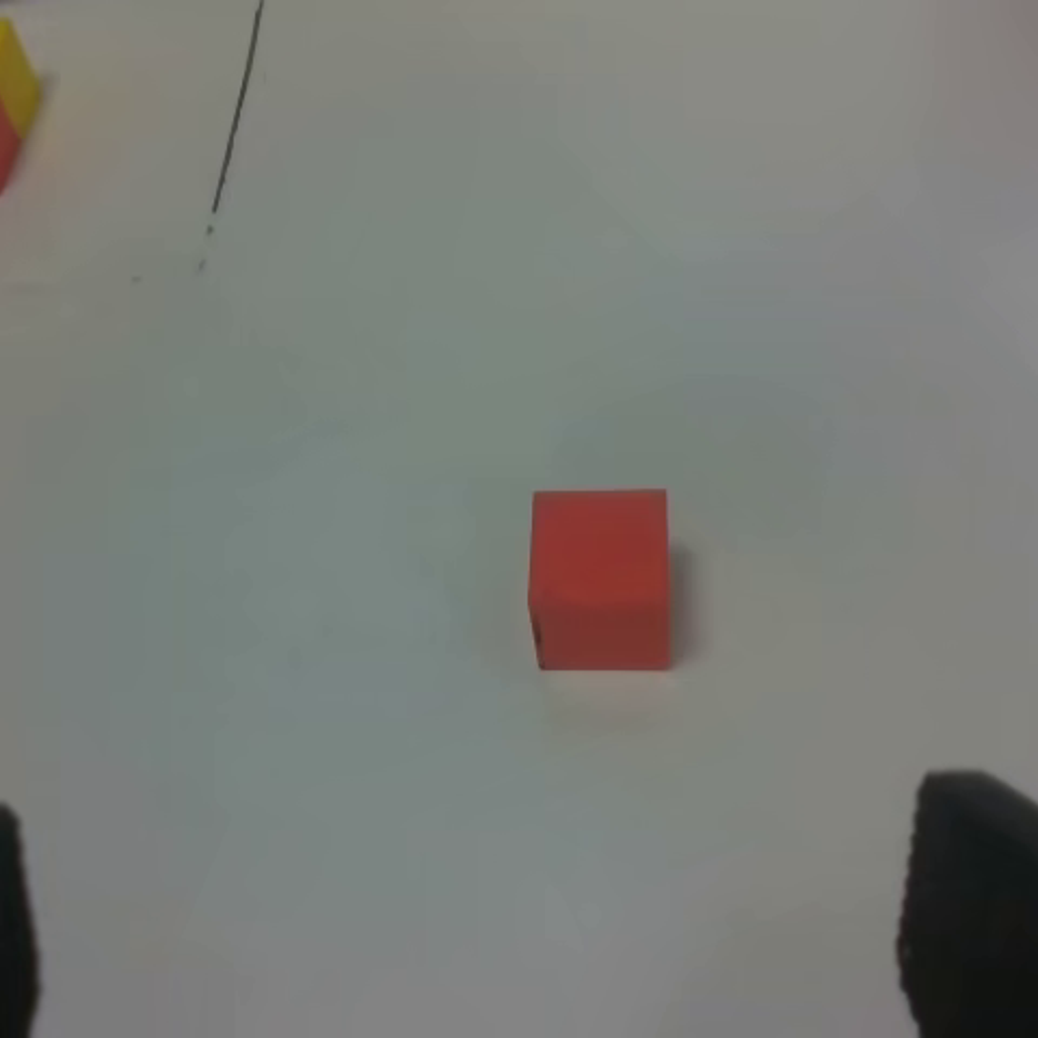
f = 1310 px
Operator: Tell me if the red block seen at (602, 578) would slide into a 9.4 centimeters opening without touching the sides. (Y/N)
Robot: Y.
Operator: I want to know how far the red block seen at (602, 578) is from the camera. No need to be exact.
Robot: 38 centimeters.
